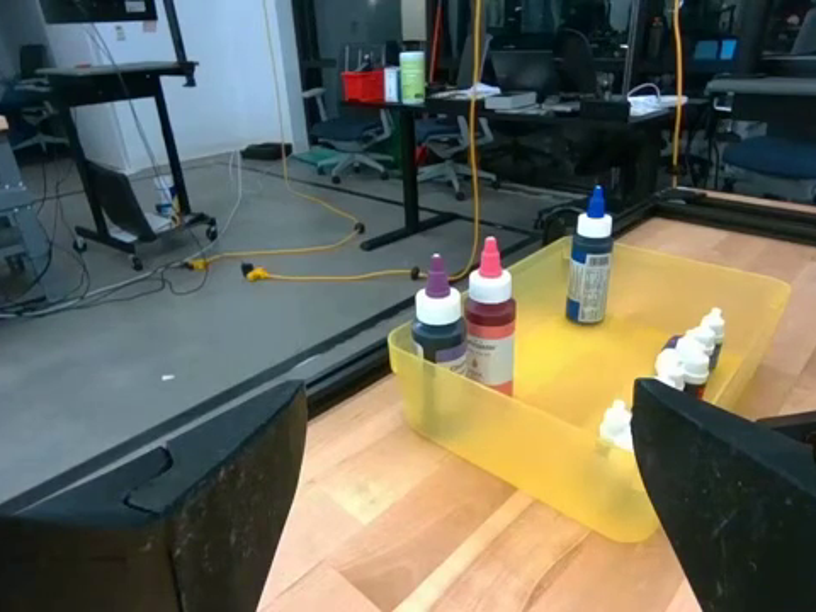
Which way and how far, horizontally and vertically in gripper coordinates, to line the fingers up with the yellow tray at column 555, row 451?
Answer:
You'd move 6.0 centimeters to the right and 11.4 centimeters down.
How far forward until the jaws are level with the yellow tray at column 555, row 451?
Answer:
15.3 centimeters more.
